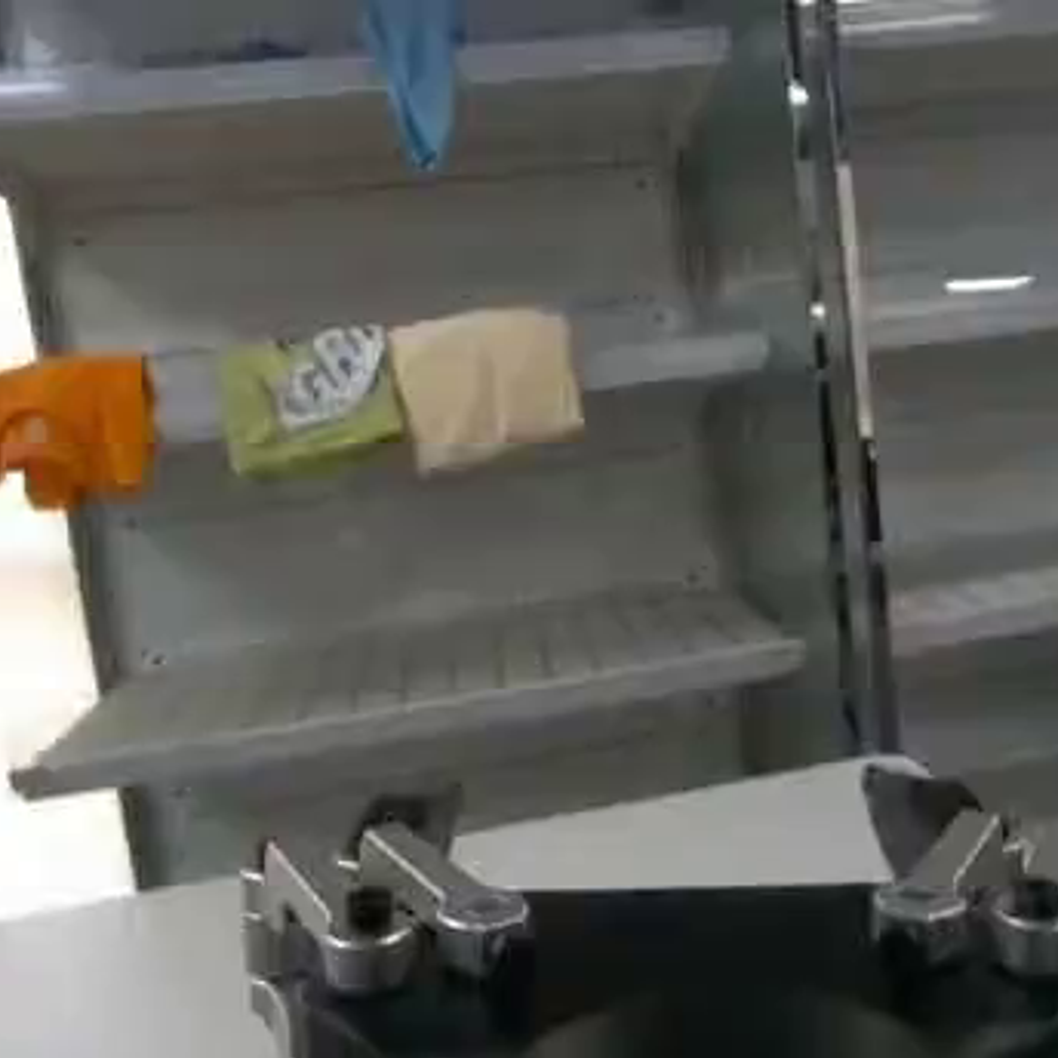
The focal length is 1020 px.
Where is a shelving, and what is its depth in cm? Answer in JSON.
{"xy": [269, 705], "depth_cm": 122.9}
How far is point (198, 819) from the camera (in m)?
1.492
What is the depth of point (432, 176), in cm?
145.5
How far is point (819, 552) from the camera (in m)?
1.158
